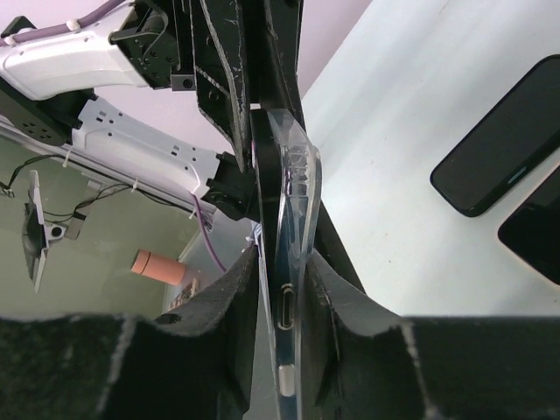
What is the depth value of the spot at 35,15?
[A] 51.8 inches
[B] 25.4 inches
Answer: [B] 25.4 inches
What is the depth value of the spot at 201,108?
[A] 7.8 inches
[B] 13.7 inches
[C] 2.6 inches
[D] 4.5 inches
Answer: [A] 7.8 inches
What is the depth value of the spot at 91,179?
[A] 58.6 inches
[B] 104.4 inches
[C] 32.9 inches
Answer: [C] 32.9 inches
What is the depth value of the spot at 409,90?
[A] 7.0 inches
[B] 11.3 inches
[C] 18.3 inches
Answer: [C] 18.3 inches
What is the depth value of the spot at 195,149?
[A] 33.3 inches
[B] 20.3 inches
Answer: [B] 20.3 inches
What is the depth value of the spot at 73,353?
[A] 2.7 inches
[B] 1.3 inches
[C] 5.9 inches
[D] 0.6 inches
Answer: [B] 1.3 inches
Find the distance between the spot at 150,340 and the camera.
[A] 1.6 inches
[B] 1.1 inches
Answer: [A] 1.6 inches
